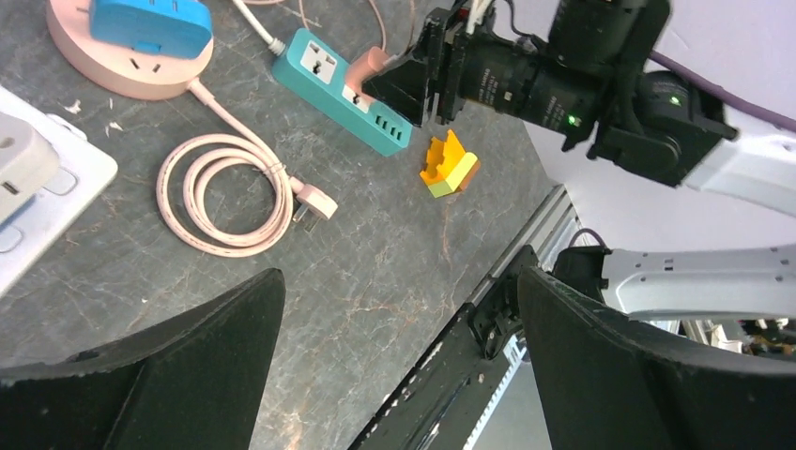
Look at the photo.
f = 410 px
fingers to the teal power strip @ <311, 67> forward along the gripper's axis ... 28.3 centimetres
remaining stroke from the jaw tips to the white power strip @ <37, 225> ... 6.9 centimetres
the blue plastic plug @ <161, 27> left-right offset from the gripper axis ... left: 15.3 centimetres
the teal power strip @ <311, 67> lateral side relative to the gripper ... left
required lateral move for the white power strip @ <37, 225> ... left
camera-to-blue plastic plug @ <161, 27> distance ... 26.0 centimetres
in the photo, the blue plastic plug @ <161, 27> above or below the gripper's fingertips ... above
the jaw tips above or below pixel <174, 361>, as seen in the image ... above
